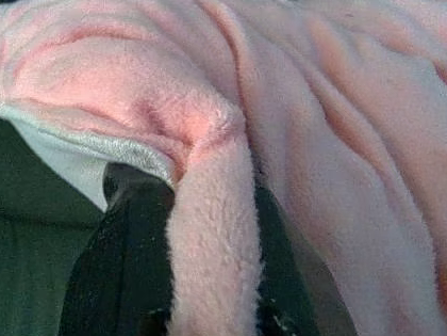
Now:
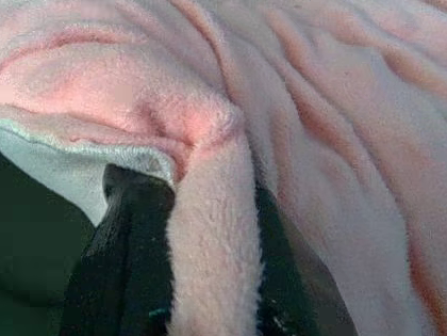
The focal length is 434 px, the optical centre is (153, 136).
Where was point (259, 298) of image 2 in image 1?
on the gripper
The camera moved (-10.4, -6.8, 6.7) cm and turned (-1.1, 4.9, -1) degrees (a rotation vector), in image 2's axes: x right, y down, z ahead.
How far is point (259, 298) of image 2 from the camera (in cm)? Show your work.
In image 1: it moves with the camera, so can't triangulate
Depth by eye: about 5.8 cm
